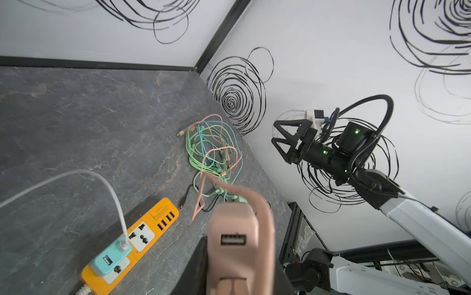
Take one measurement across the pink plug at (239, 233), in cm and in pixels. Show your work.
Physical size: about 3.1 cm
Edges: (207, 235), (274, 232)
Apparent size = sqrt((274 - 207)^2 + (235 - 232)^2) = 67 px
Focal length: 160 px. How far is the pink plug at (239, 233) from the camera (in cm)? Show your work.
Distance from the camera = focal length * physical size / apparent size = 160 * 3.1 / 67 = 7.4 cm
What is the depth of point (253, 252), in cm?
7.6
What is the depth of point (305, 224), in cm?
71.5
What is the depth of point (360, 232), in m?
0.66
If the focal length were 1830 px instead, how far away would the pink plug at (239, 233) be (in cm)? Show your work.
Distance from the camera = focal length * physical size / apparent size = 1830 * 3.1 / 67 = 84.7 cm
